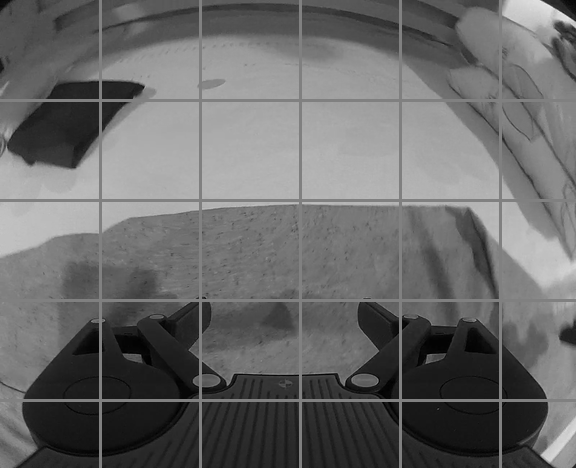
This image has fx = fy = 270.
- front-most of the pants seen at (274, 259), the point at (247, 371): The point at (247, 371)
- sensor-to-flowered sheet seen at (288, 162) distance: 33 centimeters
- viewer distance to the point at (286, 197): 30 centimeters
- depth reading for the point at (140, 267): 22 centimeters
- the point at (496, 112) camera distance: 43 centimeters
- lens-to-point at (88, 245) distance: 22 centimeters
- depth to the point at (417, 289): 24 centimeters
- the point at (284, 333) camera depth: 21 centimeters
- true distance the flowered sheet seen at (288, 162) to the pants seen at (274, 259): 14 centimeters
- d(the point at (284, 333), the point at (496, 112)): 65 centimeters
